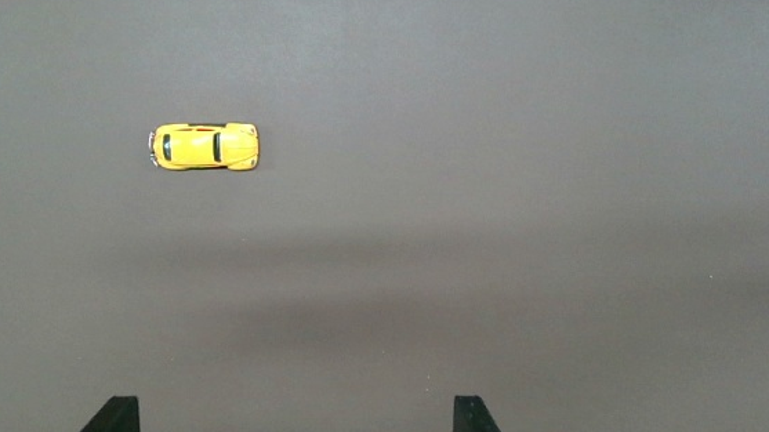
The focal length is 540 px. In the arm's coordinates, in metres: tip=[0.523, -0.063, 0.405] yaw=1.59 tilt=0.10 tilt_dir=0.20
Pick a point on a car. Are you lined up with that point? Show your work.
Car: at (205, 145)
Spot straight below the gripper: (314, 191)
Gap right in the picture ≈ -0.107 m
Gap up in the picture ≈ 0.054 m
Picture right, in the arm's axes = (cos(yaw), sin(yaw)) = (cos(1.59), sin(1.59)) = (-0.019, 1.000)
Picture up, in the arm's axes = (-sin(yaw), cos(yaw)) = (-1.000, -0.019)
Move = gap right * picture right + gap up * picture up = -0.107 * (-0.019, 1.000) + 0.054 * (-1.000, -0.019) = (-0.052, -0.108) m
Target = tip + move = (0.523, -0.063) + (-0.052, -0.108) = (0.471, -0.171) m
Length of the move = sqrt((-0.052)^2 + (-0.108)^2) = 0.120 m
Lined up (within 0.02 m)? 0.120 >= 0.02, so no
